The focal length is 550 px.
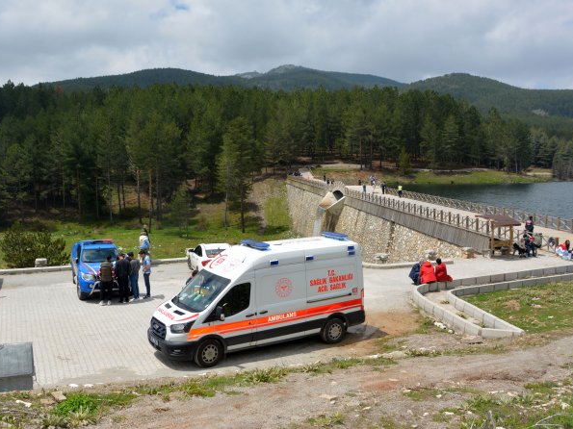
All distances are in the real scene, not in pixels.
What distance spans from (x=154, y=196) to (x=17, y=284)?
53672mm

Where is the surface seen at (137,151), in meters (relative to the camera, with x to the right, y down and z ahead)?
(-17.67, -7.47, 63.93)

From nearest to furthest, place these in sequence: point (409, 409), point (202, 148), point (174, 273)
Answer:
point (409, 409), point (174, 273), point (202, 148)

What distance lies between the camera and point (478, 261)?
25290 millimetres

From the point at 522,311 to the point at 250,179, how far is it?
54.4 meters

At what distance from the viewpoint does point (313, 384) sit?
1012cm

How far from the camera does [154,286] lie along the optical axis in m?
20.6

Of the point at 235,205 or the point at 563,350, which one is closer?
the point at 563,350

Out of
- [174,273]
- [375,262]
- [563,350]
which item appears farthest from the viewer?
[375,262]

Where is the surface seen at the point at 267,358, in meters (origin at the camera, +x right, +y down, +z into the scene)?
(-0.47, 3.47, 13.15)

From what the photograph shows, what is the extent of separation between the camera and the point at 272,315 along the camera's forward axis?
1307cm

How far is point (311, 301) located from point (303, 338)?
1.22 m

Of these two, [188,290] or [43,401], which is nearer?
[43,401]

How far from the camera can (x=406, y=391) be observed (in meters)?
9.43

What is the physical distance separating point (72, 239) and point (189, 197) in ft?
53.9

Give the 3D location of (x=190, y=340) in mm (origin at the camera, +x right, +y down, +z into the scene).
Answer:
(-2156, 2811, 12130)

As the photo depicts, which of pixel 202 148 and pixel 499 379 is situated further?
pixel 202 148

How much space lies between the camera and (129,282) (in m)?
18.2

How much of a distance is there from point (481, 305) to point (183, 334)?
9.50 metres

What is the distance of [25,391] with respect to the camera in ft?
31.6

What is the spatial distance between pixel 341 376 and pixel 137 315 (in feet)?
26.6

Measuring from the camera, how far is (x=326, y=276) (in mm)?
13869

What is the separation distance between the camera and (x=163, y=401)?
909cm
